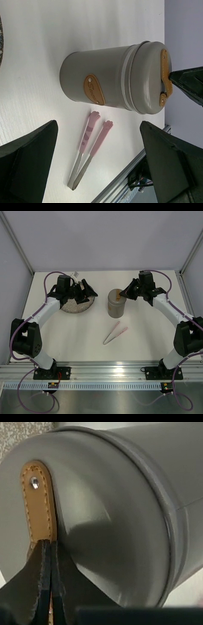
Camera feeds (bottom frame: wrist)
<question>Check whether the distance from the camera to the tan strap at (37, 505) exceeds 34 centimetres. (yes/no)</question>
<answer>no</answer>
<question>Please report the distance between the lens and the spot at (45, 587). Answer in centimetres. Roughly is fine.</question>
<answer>roughly 9 centimetres</answer>
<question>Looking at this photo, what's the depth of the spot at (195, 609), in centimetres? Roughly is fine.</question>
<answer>roughly 4 centimetres</answer>
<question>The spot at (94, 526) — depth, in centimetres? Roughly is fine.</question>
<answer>roughly 13 centimetres</answer>
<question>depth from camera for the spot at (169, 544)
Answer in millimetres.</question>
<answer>roughly 141 millimetres</answer>
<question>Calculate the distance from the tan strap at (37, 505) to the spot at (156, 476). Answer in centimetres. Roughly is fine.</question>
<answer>roughly 5 centimetres</answer>
